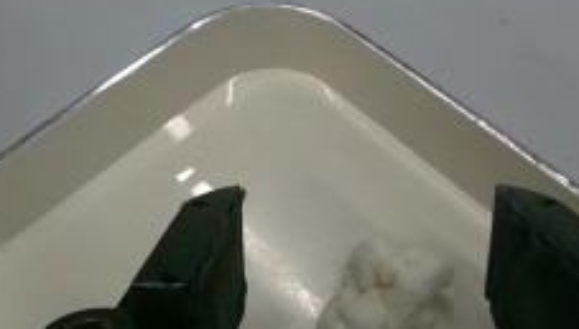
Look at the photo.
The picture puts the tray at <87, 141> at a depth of 143 millimetres.
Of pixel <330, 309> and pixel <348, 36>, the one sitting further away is pixel <348, 36>.
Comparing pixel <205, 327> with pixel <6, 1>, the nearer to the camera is pixel <205, 327>.
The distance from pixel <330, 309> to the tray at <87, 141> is 75 millimetres.
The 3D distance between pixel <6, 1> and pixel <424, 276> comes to 169 millimetres.
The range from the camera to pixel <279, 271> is 127 millimetres.
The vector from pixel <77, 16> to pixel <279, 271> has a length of 115 millimetres.
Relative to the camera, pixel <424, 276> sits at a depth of 106 millimetres.
